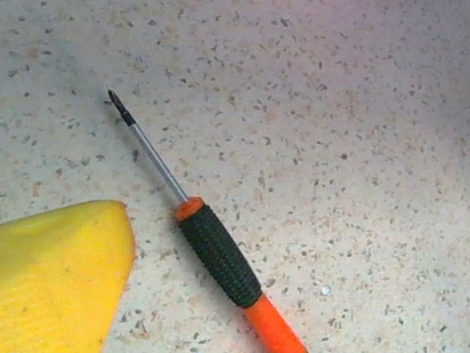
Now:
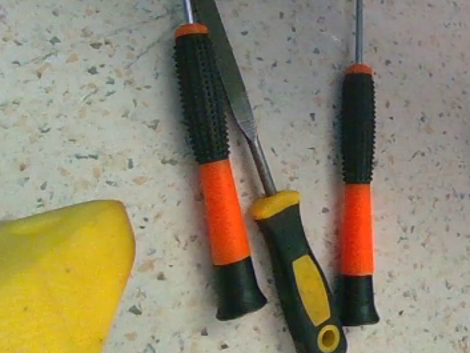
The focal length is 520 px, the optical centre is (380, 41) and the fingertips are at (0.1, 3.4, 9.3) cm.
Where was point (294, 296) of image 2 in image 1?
out of view
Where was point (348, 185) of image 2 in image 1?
out of view
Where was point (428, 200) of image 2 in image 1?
[22, 191]
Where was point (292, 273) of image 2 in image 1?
out of view
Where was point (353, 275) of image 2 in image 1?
out of view
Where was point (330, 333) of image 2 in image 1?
out of view
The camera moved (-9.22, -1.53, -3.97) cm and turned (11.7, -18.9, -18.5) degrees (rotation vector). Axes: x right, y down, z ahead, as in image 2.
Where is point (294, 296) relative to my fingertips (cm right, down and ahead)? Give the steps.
Same point in image 1: out of view, so can't triangulate
Estimated depth ≈ 17.0 cm
Right of the camera = (x - centre x) · depth / focal length = (294 - 380) · 17.0 / 520 = -2.8 cm
Down from the camera = (y - centre y) · depth / focal length = (296 - 41) · 17.0 / 520 = 8.3 cm
From the fingertips = (right, down, depth) - fingertips = (-2.8, 8.3, 17.0) - (0.1, 3.4, 9.3) = (-2.9, 4.9, 7.7) cm
Between the fingers? no
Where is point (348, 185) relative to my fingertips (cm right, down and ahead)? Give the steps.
Same point in image 1: out of view, so can't triangulate
Estimated depth ≈ 19.6 cm
Right of the camera = (x - centre x) · depth / focal length = (348 - 380) · 19.6 / 520 = -1.2 cm
Down from the camera = (y - centre y) · depth / focal length = (185 - 41) · 19.6 / 520 = 5.4 cm
From the fingertips = (right, down, depth) - fingertips = (-1.2, 5.4, 19.6) - (0.1, 3.4, 9.3) = (-1.3, 2.0, 10.3) cm
Between the fingers? no
